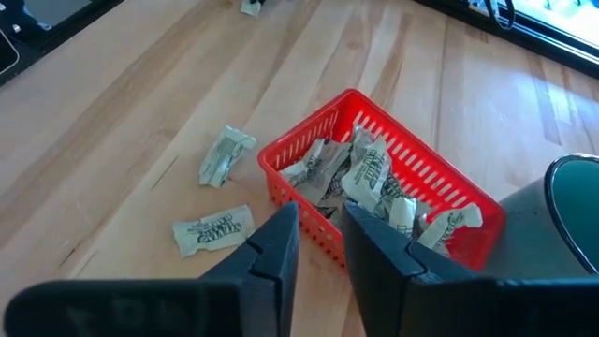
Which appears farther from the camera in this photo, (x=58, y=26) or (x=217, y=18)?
(x=217, y=18)

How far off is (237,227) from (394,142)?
0.454ft

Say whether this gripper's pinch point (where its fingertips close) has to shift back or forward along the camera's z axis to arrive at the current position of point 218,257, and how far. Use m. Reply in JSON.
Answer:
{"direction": "forward", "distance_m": 0.101}

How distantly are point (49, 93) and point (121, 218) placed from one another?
13.0 cm

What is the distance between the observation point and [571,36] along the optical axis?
0.482m

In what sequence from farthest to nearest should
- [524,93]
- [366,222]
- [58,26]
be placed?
1. [524,93]
2. [58,26]
3. [366,222]

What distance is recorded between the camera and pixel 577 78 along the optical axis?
0.462 meters

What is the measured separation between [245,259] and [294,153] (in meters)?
0.168

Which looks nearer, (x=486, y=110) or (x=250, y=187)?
(x=250, y=187)

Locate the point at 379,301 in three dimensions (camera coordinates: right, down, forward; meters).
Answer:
(0.020, 0.033, 0.074)

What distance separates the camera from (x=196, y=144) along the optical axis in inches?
9.91

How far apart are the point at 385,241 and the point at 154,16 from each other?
34.9 cm

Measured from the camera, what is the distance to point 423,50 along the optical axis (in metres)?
0.406

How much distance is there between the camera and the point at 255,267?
6.2 cm

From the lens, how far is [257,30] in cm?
34.8

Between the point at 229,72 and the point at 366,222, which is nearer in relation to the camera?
the point at 366,222

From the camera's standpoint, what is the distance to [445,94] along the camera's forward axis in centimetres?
36.7

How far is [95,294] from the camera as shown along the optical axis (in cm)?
3.4

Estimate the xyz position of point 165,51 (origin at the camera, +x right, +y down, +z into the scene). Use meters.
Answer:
(-0.130, -0.114, 0.299)

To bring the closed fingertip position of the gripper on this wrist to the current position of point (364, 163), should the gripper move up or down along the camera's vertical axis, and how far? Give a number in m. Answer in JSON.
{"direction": "up", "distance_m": 0.021}

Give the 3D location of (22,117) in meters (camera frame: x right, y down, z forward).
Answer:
(-0.207, -0.037, 0.228)

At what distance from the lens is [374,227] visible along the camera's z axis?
0.085m

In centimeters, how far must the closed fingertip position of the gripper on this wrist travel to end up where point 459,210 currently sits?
12.4

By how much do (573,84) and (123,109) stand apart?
1.946 feet

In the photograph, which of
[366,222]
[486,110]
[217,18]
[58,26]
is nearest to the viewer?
[366,222]

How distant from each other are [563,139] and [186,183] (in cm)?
44.1

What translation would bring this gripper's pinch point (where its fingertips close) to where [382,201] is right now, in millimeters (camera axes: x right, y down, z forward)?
(55, 8, 126)
